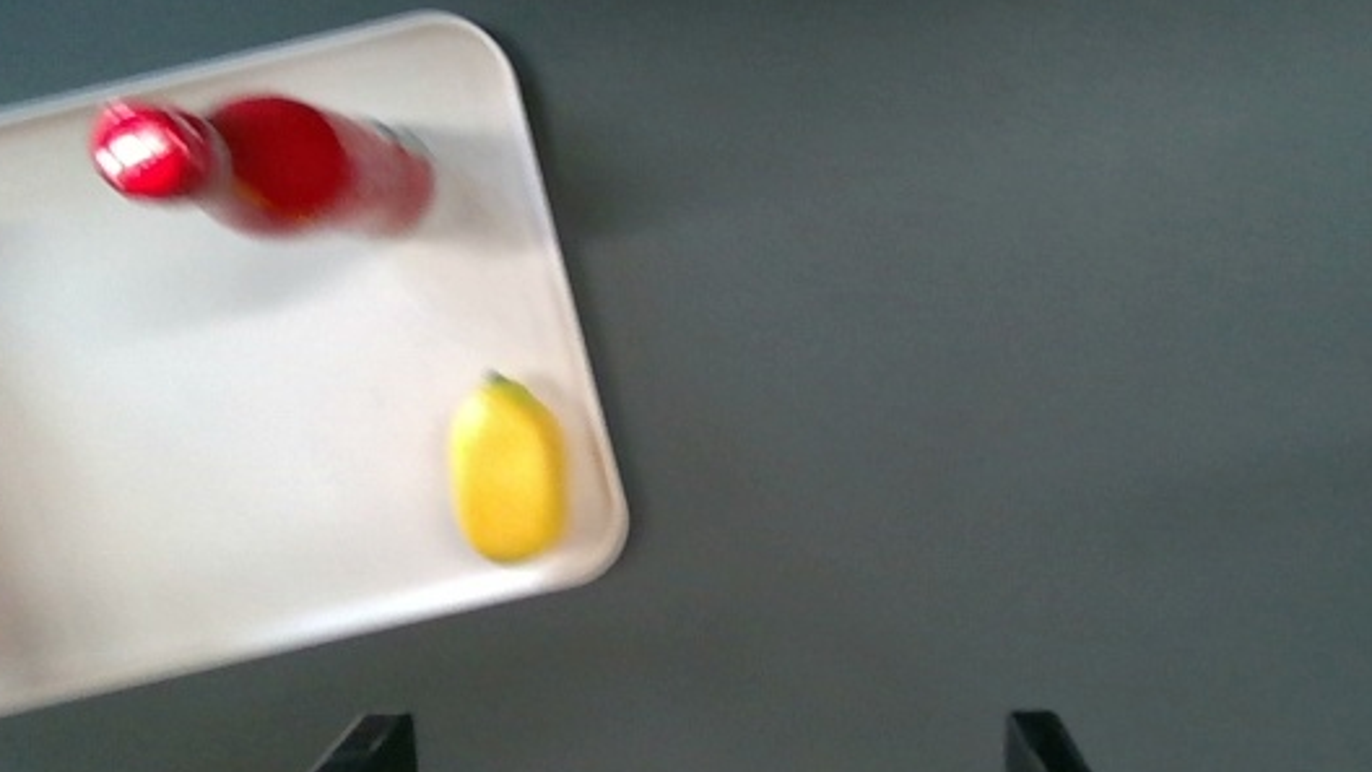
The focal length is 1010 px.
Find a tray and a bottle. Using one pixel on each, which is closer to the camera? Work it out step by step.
Tray: pixel (183, 417), depth: about 46.2 cm
Bottle: pixel (274, 165), depth: about 31.5 cm
Comparison: 31.5 < 46.2
Closer to the camera: bottle
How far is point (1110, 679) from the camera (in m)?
0.504
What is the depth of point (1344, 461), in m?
0.492
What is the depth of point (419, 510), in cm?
47.4
